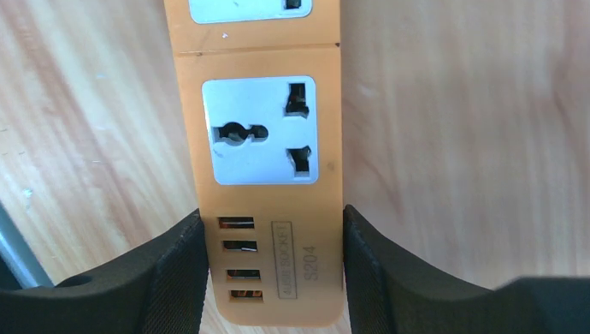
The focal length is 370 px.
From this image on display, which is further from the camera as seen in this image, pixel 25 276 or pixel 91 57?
pixel 25 276

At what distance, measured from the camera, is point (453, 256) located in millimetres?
155

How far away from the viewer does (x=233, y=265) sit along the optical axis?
132 mm

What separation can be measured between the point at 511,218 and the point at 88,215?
18.8 cm

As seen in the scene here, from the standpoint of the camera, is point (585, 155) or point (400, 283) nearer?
point (400, 283)

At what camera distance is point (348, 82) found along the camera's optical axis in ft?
0.439

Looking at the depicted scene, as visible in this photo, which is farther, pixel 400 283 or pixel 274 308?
pixel 274 308

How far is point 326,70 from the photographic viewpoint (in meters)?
0.106

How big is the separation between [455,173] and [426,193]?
0.044 feet

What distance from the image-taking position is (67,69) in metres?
0.149

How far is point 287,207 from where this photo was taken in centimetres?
12.3

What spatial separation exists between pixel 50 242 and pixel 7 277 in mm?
41

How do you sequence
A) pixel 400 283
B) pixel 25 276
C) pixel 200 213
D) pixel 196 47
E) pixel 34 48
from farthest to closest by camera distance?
pixel 25 276 → pixel 34 48 → pixel 200 213 → pixel 196 47 → pixel 400 283

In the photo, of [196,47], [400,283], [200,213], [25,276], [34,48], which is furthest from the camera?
[25,276]

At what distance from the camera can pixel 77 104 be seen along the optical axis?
6.07 inches

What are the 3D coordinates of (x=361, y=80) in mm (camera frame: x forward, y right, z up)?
(133, 24, 31)

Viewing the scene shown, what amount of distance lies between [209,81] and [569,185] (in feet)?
0.439

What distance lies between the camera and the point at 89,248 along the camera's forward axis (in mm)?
185

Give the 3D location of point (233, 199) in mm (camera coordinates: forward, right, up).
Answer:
(124, -21, -11)

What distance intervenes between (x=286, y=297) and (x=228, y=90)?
0.076 m

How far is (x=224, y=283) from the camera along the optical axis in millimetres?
134

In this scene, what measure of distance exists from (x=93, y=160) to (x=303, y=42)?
11.6 centimetres

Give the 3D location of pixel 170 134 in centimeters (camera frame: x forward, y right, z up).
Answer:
(15.3, -5.2, 1.4)
